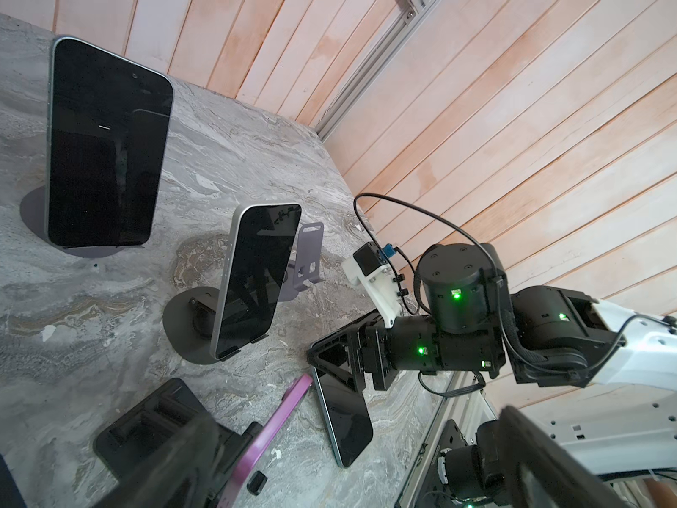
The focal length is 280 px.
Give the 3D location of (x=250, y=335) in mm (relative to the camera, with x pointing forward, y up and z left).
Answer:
(291, -76, 87)

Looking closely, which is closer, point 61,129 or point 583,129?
point 61,129

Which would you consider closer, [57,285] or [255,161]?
[57,285]

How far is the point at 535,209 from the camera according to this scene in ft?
1.934

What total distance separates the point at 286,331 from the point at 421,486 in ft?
0.930

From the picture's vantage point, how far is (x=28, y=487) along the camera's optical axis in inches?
7.48

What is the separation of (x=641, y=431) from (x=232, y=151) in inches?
26.47

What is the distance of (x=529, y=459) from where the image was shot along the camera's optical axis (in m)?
0.072

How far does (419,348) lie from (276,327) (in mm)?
187

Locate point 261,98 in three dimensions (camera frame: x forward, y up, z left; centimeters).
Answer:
(63.7, 31.6, 16.5)

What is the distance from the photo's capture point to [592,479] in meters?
0.058

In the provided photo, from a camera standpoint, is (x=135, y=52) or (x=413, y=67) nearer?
(x=135, y=52)

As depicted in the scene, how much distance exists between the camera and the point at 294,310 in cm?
41.3

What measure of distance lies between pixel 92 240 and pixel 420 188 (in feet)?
2.080

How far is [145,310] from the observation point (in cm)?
28.7

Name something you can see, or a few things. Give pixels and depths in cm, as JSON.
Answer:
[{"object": "pink-edged phone", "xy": [278, 418], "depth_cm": 16.2}]

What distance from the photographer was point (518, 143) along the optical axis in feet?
1.934

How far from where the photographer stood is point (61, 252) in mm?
268
